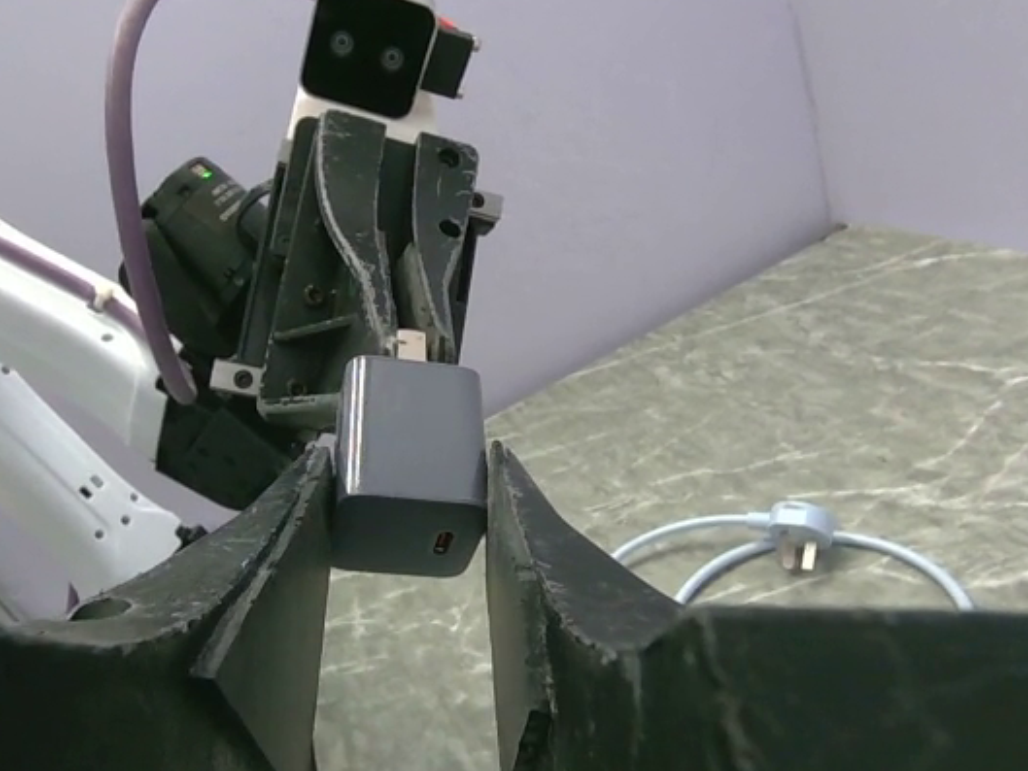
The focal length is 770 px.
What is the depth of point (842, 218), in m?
0.88
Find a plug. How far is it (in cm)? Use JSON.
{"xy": [799, 525], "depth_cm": 45.4}
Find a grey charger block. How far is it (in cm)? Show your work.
Pixel: (411, 435)
Endpoints: (407, 573), (415, 361)
Span in the image = √((415 - 407)² + (573 - 361)²) = 212 px
Actual span ≈ 4.2 cm
Distance from the camera = focal length · actual span / span in the image = 770 · 4.2 / 212 = 15.3 cm
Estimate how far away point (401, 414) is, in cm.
14.6
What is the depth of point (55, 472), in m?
0.45
